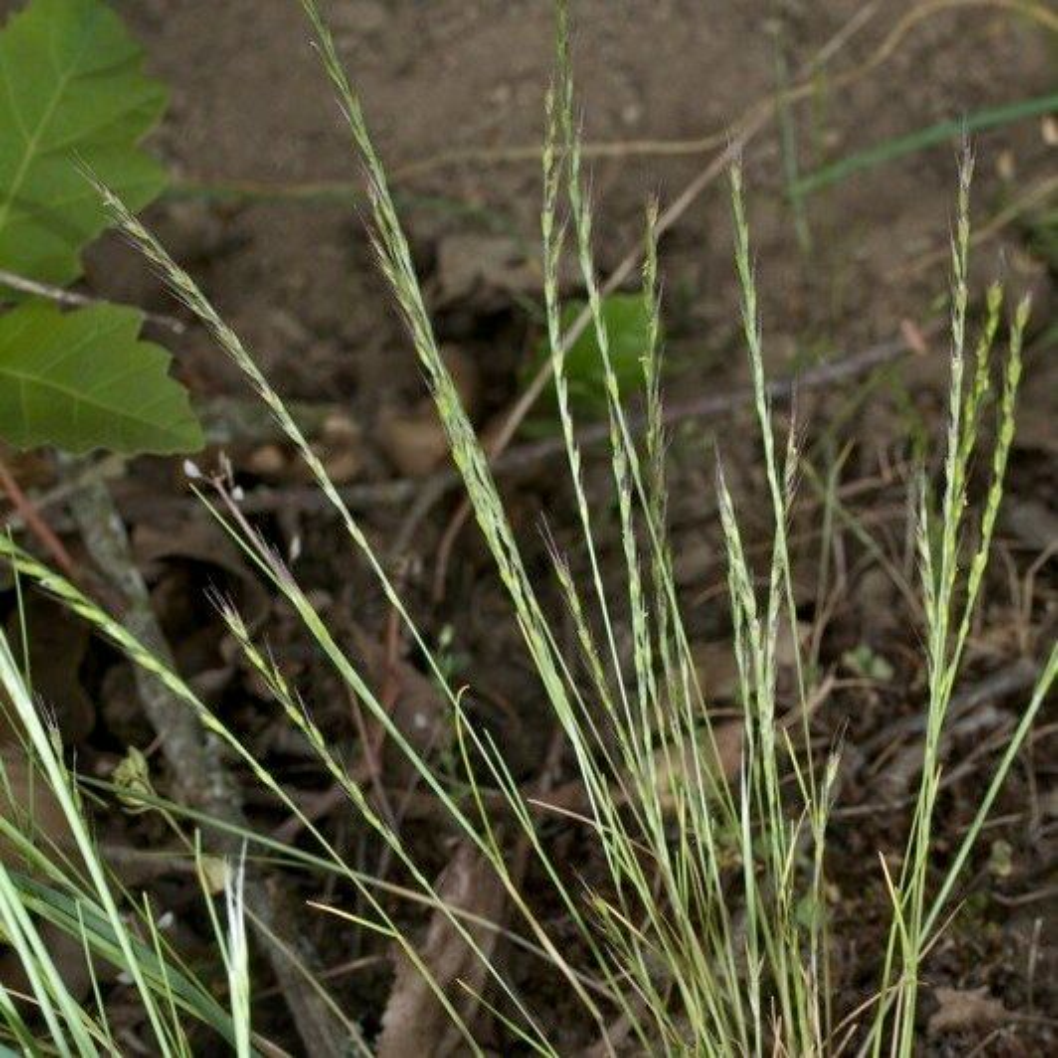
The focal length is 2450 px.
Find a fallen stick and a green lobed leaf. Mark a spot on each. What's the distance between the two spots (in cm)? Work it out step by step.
Fallen stick: at (201, 768), depth ≈ 61.4 cm
Green lobed leaf: at (591, 358), depth ≈ 68.2 cm
Gap in the image plane ≈ 14.6 cm
Depth gap = 68.2 - 61.4 = 6.8 cm
Distance = sqrt(gap in the image plane^2 + depth gap^2) = sqrt(14.6^2 + 6.8^2) = 16.1 cm
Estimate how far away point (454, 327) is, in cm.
73.0
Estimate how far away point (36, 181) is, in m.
0.592
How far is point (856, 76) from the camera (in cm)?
77.0
